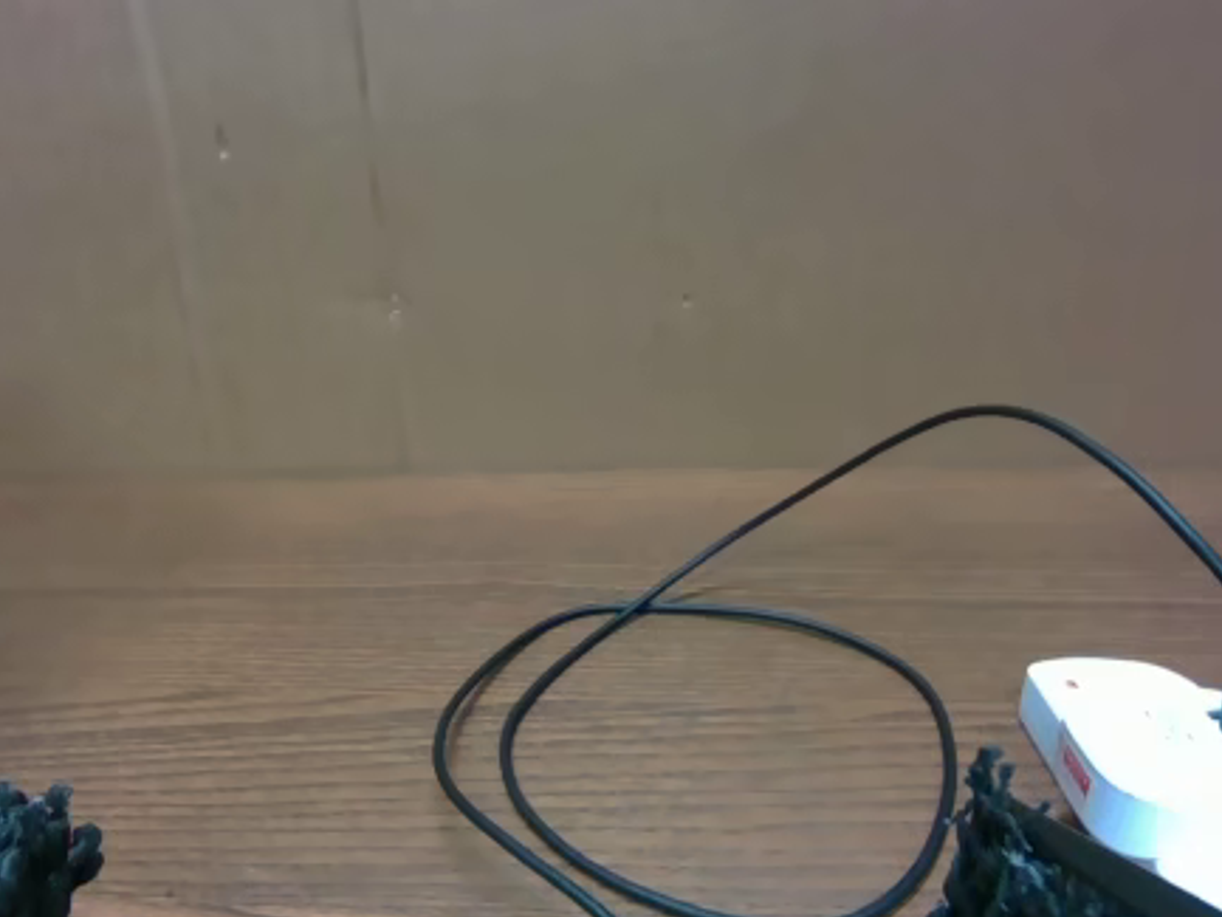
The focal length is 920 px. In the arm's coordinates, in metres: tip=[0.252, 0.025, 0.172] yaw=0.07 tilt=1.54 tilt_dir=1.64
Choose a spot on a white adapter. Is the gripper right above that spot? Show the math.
White adapter: at (1212, 805)
Spot straight below the gripper: below the image
Error right in the image: about 0.193 m
Error up in the image: about 0.130 m
Image right, in the arm's axes = (cos(yaw), sin(yaw)) = (cos(0.07), sin(0.07)) = (0.998, 0.070)
Image up, in the arm's axes = (-sin(yaw), cos(yaw)) = (-0.070, 0.998)
Move = error right * image right + error up * image up = 0.193 * (0.998, 0.070) + 0.130 * (-0.070, 0.998) = (0.184, 0.143) m
New position = tip + move = (0.252, 0.025) + (0.184, 0.143) = (0.436, 0.168) m
Length of the move = sqrt(0.184^2 + 0.143^2) = 0.233 m
Lined up (within 0.02 m)? 0.233 >= 0.02, so no
